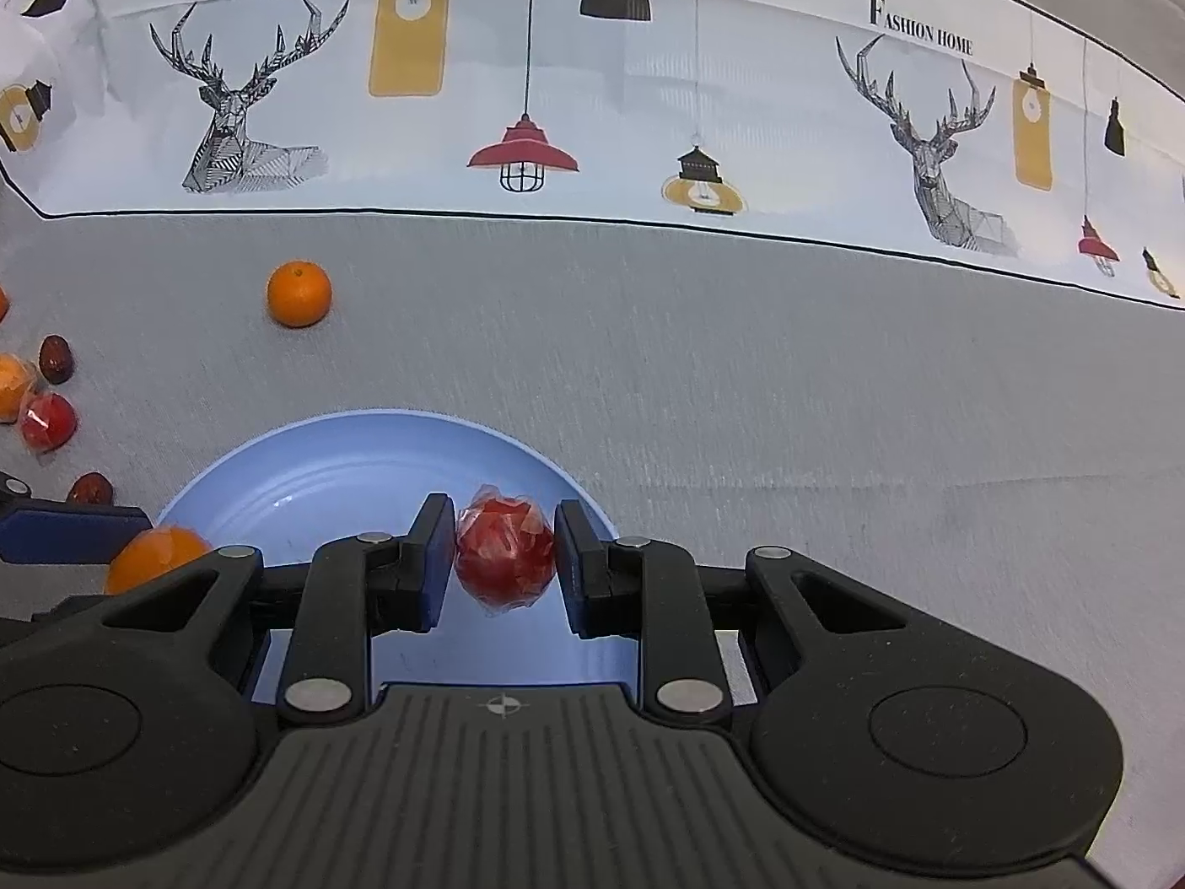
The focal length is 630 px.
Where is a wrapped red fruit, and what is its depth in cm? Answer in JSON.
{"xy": [506, 552], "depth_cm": 13.9}
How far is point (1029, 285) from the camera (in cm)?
40.7
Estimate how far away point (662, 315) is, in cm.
36.0
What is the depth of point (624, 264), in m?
0.39
